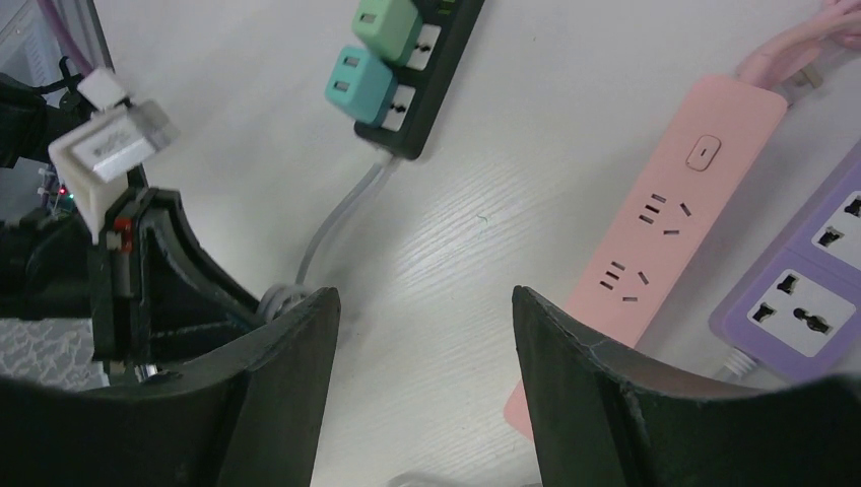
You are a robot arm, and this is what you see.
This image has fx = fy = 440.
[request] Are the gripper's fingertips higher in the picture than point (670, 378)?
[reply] Yes.
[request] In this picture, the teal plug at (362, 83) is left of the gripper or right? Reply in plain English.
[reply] To grasp the teal plug at (362, 83), the jaws have to slide left.
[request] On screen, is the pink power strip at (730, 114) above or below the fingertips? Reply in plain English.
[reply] In the image, the pink power strip at (730, 114) is above the fingertips.
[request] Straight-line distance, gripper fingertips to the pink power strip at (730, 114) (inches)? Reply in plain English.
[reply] The gap from the gripper tips to the pink power strip at (730, 114) is around 7.5 in.
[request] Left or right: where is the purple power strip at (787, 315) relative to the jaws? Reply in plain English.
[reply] Horizontally, the purple power strip at (787, 315) is offset from the gripper to the right.
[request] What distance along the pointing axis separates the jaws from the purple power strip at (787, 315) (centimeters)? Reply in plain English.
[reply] Counting only the direction the gripper points, the purple power strip at (787, 315) is ahead of the jaw tips by 3.3 cm.
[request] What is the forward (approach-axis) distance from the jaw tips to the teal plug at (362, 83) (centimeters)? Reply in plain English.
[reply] The fingertips would draw even with the teal plug at (362, 83) after a forward move of 19.3 cm.
